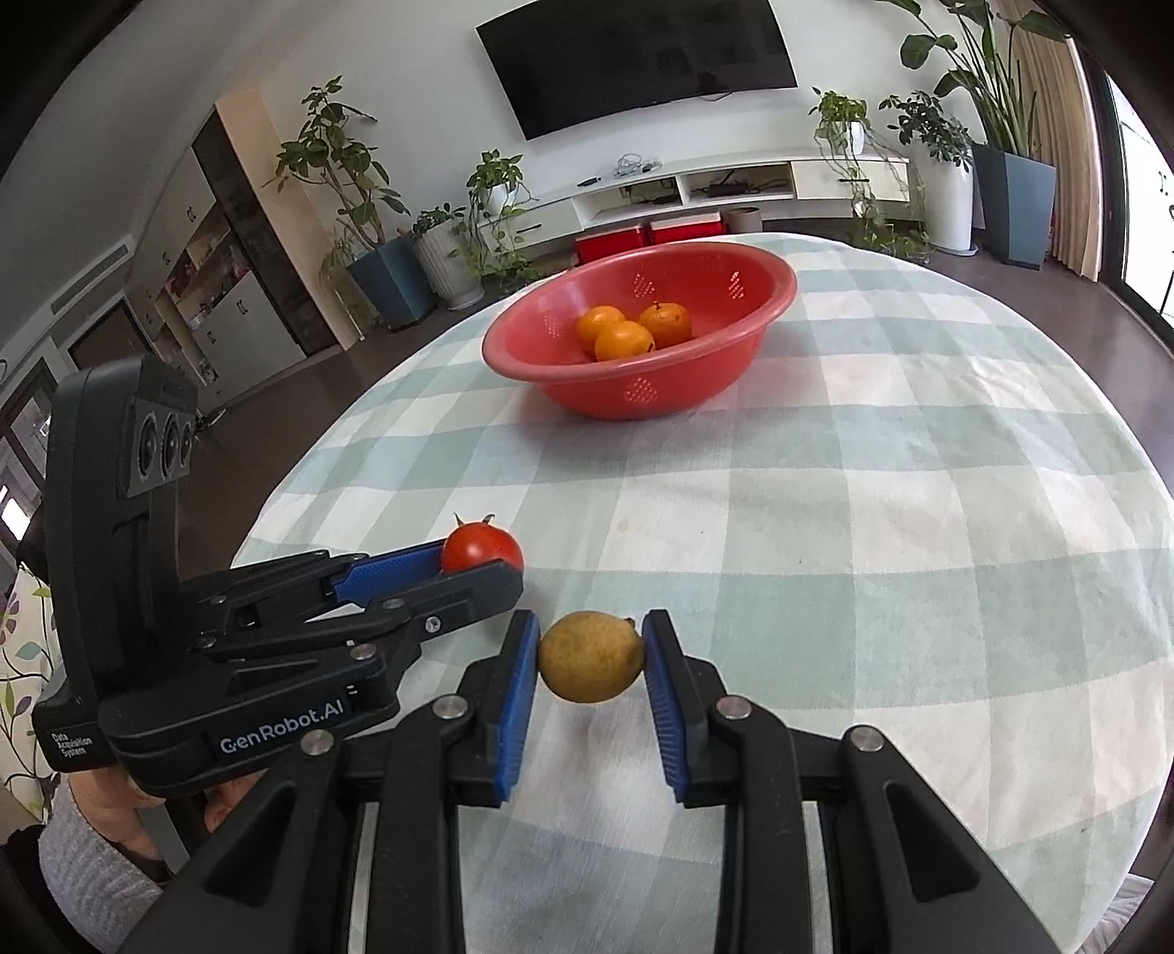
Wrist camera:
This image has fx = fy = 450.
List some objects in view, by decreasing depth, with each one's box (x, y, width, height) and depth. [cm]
- blue plant pot: [347, 235, 90, 94], 209.0 cm
- potted plant: [412, 203, 72, 107], 196.2 cm
- red box: [575, 223, 74, 41], 194.8 cm
- white plant pot: [486, 183, 32, 34], 177.5 cm
- red box: [651, 212, 76, 32], 171.2 cm
- white TV cabinet: [508, 146, 402, 101], 132.5 cm
- orange fruit: [575, 305, 52, 52], 29.9 cm
- red plastic basket: [482, 241, 315, 179], 27.8 cm
- orange fruit: [637, 302, 56, 47], 27.5 cm
- orange fruit: [594, 320, 61, 40], 26.0 cm

